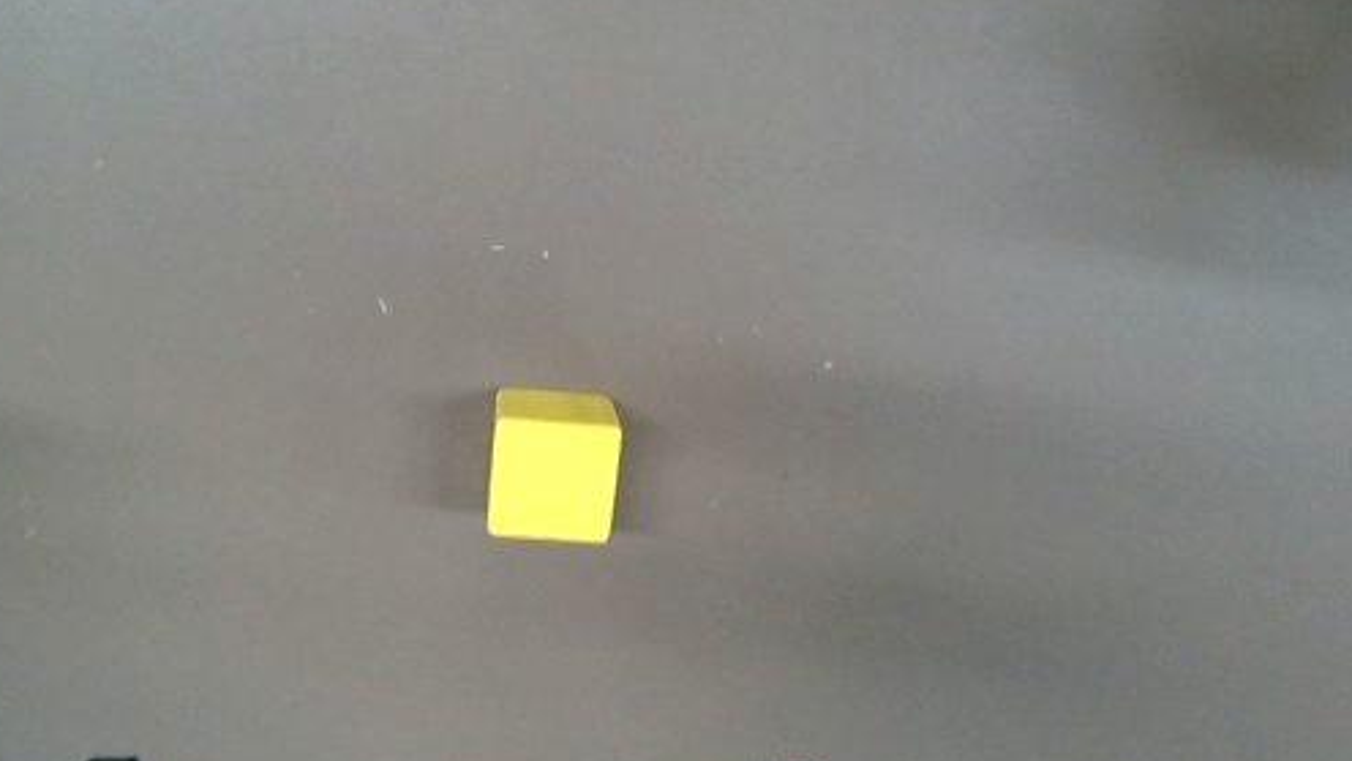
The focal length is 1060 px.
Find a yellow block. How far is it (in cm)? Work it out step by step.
Position in the image: (560, 443)
Edges: (491, 461), (616, 470)
Apparent span = √((616 − 491)² + (470 − 461)²) = 125 px
Actual span ≈ 4.9 cm
Distance from the camera = focal length × actual span ÷ apparent span = 1060 × 4.9 ÷ 125 = 41.6 cm
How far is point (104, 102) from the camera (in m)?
0.42
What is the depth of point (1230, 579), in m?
0.48
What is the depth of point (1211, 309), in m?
0.45
